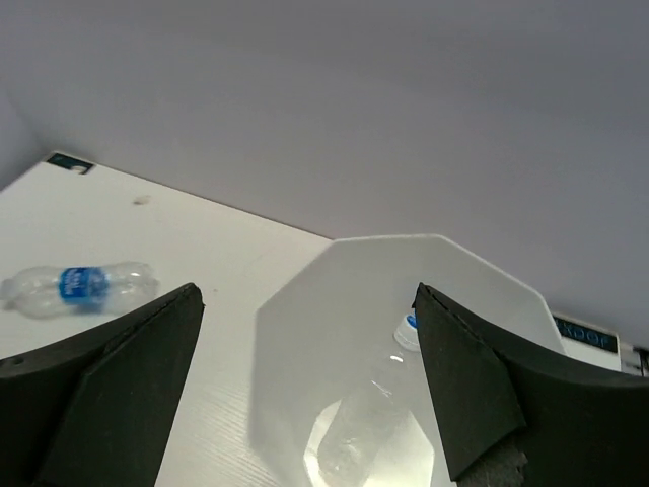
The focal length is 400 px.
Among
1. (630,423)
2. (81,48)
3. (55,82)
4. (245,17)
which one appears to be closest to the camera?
(630,423)

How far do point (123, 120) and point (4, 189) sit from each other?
34.2 centimetres

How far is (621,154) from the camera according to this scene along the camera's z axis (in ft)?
1.311

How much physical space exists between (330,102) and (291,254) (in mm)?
268

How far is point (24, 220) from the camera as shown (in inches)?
28.13

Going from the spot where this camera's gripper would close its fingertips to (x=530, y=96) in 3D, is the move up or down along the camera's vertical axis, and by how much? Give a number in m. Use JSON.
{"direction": "up", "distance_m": 0.169}

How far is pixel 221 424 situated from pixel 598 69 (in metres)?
0.557

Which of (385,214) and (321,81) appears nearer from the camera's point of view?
(321,81)

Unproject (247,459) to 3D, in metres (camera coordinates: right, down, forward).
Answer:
(-0.093, 0.253, 0.476)

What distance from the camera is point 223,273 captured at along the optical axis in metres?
0.645

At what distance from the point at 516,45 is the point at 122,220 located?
663 mm

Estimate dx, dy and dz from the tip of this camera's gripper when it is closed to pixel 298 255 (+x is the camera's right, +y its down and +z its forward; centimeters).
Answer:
(-3.8, -0.7, 52.0)

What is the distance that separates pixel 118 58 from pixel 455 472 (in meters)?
0.676

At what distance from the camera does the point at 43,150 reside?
0.852m

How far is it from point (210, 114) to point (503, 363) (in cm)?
59.3

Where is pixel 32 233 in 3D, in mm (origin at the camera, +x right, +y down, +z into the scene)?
(-517, -28, 696)

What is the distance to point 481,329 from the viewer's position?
10.0 centimetres

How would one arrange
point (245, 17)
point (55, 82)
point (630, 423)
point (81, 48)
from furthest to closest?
1. point (55, 82)
2. point (81, 48)
3. point (245, 17)
4. point (630, 423)

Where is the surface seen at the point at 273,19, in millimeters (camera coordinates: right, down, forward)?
(-58, -258, 442)

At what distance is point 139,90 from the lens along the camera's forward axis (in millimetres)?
611

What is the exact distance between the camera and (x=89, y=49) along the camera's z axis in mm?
588

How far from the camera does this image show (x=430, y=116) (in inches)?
17.78

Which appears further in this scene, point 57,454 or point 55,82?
point 55,82

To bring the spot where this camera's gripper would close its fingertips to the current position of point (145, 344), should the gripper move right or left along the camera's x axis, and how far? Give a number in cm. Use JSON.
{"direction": "left", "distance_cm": 4.1}

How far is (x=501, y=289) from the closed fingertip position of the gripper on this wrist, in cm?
21.6

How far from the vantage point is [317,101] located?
0.497m

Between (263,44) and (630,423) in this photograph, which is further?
(263,44)
